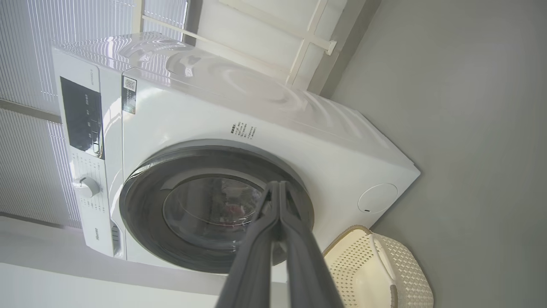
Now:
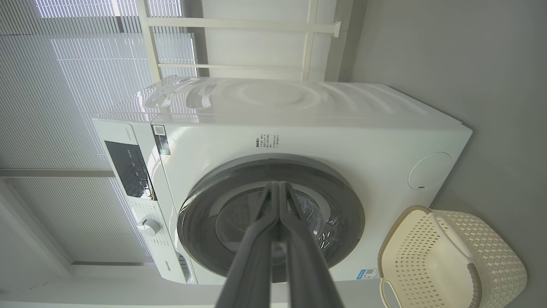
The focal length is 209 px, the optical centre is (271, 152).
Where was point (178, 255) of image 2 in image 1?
[112, 224]
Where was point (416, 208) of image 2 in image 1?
[359, 228]
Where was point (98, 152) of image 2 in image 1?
[42, 90]
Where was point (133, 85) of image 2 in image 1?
[106, 28]
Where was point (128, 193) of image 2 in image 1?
[72, 143]
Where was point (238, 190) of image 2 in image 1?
[198, 171]
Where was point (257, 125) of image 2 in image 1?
[237, 112]
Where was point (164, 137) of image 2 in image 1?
[133, 93]
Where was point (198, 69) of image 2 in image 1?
[185, 35]
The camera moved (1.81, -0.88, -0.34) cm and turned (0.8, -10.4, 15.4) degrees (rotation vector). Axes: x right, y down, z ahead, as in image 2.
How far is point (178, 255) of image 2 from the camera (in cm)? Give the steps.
In image 1: (112, 224)
Lens distortion: small
Corrected for the turn = (112, 224) rotated by (-0.8, 10.4, -15.4) degrees = (186, 251)
Parallax in x = 186 - 178 = 8 px, too small to triangulate
Depth by eye: about 61.1 cm
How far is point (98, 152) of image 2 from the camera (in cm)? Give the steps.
In image 1: (42, 90)
Lens distortion: too large to triangulate
Depth by eye: about 126.3 cm
